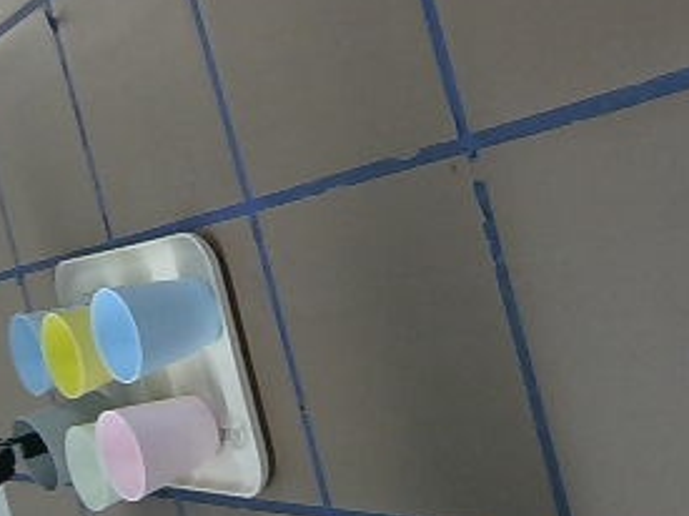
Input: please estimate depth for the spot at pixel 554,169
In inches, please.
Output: roughly 25 in
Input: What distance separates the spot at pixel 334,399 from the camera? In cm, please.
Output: roughly 84 cm
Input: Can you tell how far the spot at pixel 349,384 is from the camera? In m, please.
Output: roughly 0.82 m
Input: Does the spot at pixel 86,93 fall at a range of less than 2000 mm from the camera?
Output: yep
